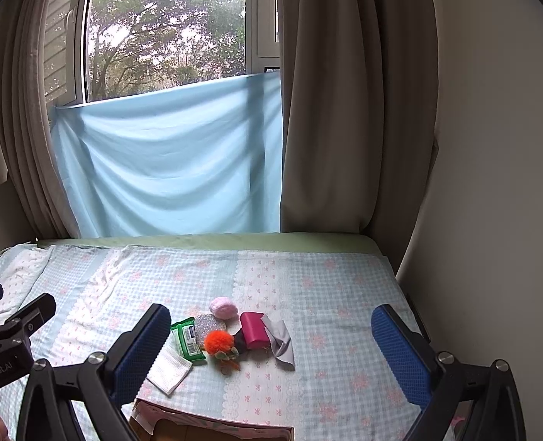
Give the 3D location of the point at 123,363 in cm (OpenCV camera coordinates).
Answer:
(-5.4, 5.1, 6.2)

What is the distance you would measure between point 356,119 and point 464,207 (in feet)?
1.482

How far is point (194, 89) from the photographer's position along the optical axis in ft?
2.807

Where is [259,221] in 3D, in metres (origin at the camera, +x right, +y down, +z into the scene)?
(-0.059, 0.005, 1.185)

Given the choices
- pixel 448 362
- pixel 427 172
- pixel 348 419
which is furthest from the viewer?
pixel 427 172

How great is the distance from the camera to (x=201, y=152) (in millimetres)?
998

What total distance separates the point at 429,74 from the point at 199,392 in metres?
1.188

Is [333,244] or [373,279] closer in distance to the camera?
[373,279]

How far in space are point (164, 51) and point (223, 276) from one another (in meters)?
0.983

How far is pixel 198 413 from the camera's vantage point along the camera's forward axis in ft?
1.236

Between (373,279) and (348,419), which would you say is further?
(373,279)

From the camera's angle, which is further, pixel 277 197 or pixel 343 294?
pixel 277 197

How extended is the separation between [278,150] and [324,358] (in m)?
0.835

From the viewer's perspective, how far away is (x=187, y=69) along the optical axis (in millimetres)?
825

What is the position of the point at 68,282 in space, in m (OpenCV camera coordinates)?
(-0.831, 0.231, 0.677)

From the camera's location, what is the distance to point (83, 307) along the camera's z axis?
1.934 feet

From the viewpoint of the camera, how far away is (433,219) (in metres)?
0.734

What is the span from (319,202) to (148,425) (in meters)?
0.890

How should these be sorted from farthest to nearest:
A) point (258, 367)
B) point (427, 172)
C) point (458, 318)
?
point (427, 172)
point (458, 318)
point (258, 367)

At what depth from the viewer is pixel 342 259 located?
806 millimetres

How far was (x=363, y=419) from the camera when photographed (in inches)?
13.77

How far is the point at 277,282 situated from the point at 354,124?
57.2 centimetres

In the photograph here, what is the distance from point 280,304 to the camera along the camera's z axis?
654 mm
